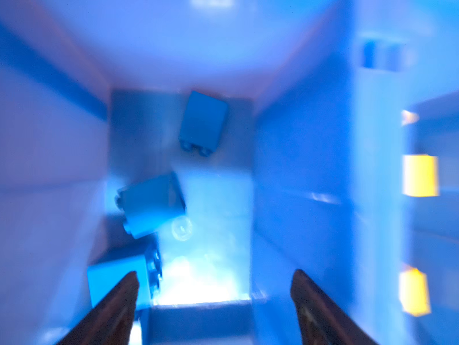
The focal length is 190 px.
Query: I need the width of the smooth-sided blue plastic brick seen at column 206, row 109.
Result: Probably around 3.1 centimetres.
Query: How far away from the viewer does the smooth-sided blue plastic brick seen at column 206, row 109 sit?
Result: The smooth-sided blue plastic brick seen at column 206, row 109 sits about 15.5 centimetres away.
